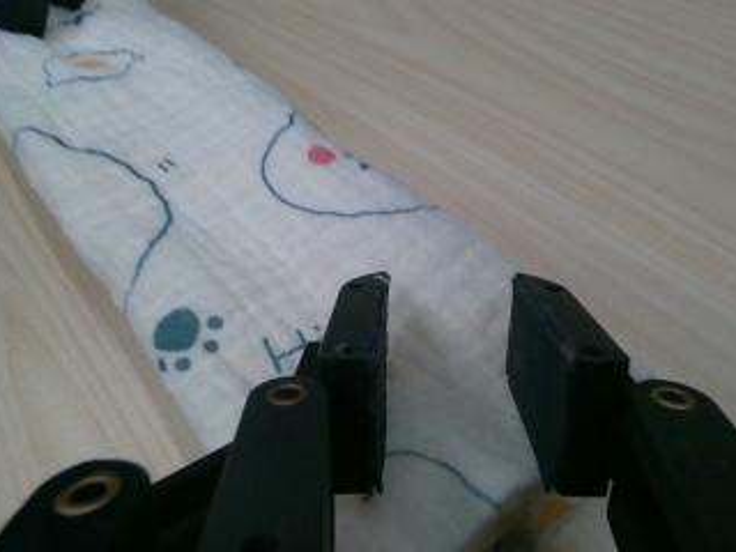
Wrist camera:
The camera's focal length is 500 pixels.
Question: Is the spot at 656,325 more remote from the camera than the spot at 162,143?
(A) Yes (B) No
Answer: (B)

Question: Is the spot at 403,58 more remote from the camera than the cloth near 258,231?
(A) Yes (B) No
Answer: (A)

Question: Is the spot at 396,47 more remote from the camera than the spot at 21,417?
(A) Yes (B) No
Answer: (A)

